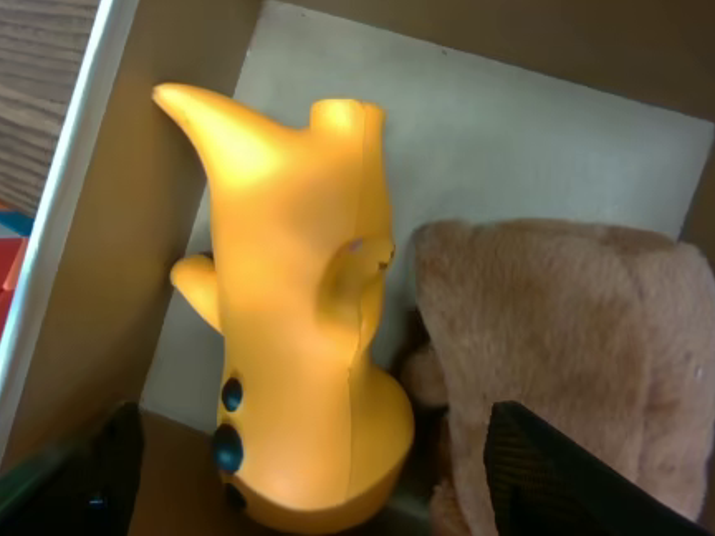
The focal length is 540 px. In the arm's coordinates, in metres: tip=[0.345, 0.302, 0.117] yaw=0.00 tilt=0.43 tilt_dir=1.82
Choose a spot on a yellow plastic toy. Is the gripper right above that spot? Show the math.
Yellow plastic toy: pixel (293, 287)
Spot straight below the gripper: (328, 355)
Error right in the picture ~ -0.010 m
Error up in the picture ~ 0.019 m
Picture right, in the arm's axes = (cos(yaw), sin(yaw)) = (cos(0.00), sin(0.00)) = (1.000, 0.000)
Picture up, in the arm's axes = (-sin(yaw), cos(yaw)) = (0.000, 1.000)
Move = error right * picture right + error up * picture up = -0.010 * (1.000, 0.000) + 0.019 * (0.000, 1.000) = (-0.010, 0.019) m
New position = tip + move = (0.345, 0.302) + (-0.010, 0.019) = (0.335, 0.321) m
Length of the move = sqrt((-0.010)**2 + 0.019**2) = 0.021 m
Lined up (within 0.02 m)? 0.021 >= 0.02, so no
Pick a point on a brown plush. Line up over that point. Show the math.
Brown plush: pixel (575, 353)
Spot straight below the gripper: (328, 355)
Error right in the picture ~ 0.061 m
Error up in the picture ~ 0.007 m
Picture right, in the arm's axes = (cos(yaw), sin(yaw)) = (cos(0.00), sin(0.00)) = (1.000, 0.000)
Picture up, in the arm's axes = (-sin(yaw), cos(yaw)) = (0.000, 1.000)
Move = error right * picture right + error up * picture up = 0.061 * (1.000, 0.000) + 0.007 * (0.000, 1.000) = (0.061, 0.007) m
New position = tip + move = (0.345, 0.302) + (0.061, 0.007) = (0.406, 0.309) m
Length of the move = sqrt(0.061**2 + 0.007**2) = 0.061 m
Lined up already (within 0.02 m)? 0.061 >= 0.02, so no
